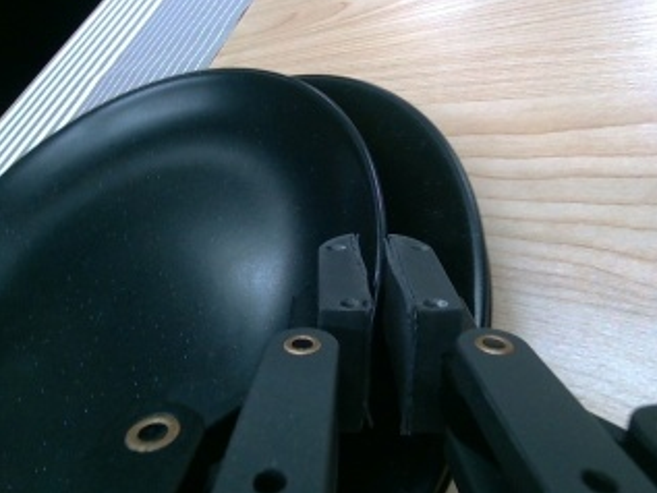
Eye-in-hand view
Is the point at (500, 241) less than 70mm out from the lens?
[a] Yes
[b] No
[b] No
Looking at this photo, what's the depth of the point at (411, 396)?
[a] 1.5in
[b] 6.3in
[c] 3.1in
[c] 3.1in
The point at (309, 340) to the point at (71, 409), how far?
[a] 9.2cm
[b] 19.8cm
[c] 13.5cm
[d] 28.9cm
[c] 13.5cm
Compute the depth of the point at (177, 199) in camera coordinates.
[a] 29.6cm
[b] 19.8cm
[b] 19.8cm
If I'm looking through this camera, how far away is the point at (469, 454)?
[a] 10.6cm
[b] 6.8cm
[b] 6.8cm
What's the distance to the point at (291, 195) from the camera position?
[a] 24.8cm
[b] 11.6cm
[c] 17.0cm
[c] 17.0cm
